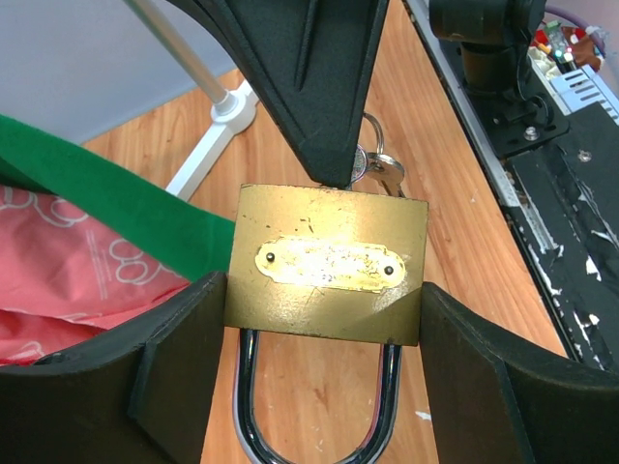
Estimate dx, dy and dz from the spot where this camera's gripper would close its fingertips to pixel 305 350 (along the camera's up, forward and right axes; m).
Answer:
(-0.093, 0.249, -0.009)

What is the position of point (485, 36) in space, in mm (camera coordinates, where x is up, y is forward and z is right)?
(165, 346, 148)

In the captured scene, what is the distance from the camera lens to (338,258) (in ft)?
0.453

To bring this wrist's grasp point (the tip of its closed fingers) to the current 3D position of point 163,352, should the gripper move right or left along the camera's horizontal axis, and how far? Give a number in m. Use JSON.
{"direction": "left", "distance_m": 0.036}

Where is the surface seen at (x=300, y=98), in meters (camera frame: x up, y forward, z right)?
(0.046, 0.143, -0.003)

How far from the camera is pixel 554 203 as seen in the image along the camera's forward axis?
363 millimetres

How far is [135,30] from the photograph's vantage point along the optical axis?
658mm

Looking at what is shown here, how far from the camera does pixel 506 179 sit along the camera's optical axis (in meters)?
0.392

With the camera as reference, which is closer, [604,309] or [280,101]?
[280,101]

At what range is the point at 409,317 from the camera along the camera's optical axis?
0.445 feet

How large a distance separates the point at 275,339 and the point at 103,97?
57.8 cm

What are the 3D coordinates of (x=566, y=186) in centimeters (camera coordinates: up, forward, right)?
(4.1, 36.4, 23.1)

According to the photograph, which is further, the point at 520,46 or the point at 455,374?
the point at 520,46

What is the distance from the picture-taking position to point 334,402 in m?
0.364

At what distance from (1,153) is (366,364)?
0.305 meters

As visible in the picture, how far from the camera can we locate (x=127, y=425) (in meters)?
0.074

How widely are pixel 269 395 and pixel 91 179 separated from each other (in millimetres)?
246

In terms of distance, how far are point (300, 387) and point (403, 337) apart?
0.899ft

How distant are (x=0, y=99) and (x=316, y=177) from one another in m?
0.804

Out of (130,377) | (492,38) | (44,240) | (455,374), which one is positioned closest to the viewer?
(130,377)

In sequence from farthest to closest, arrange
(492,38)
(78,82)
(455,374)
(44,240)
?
(78,82) → (492,38) → (44,240) → (455,374)

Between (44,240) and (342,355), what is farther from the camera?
(342,355)

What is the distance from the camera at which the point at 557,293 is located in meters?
0.330

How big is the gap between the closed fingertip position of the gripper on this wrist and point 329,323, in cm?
1.7

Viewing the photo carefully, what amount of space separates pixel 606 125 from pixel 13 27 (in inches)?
30.77

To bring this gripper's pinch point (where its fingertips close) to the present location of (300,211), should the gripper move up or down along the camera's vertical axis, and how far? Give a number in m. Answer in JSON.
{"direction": "up", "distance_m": 0.027}

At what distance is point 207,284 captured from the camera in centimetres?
13.1
